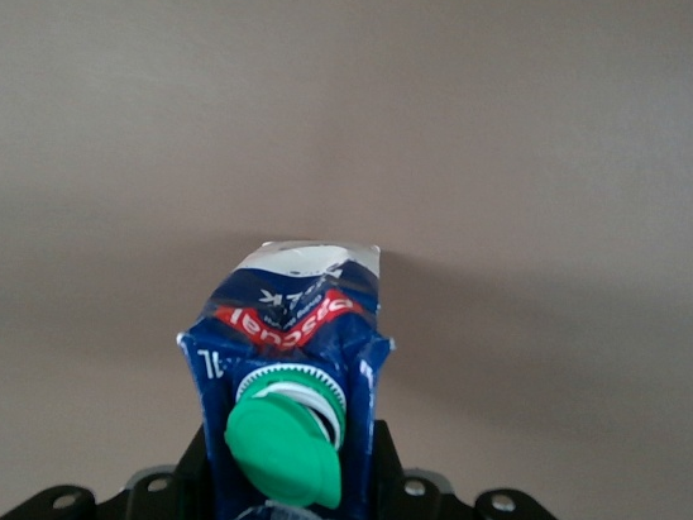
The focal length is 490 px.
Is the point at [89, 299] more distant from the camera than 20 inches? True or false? false
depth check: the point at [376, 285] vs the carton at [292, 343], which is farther That's the point at [376, 285].
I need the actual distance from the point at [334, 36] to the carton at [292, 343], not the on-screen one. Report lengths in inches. About 10.1 inches.
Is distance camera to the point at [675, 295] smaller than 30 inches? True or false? true
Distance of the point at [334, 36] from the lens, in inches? About 13.0 inches.
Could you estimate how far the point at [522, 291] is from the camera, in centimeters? Maybe 35.9 centimeters.
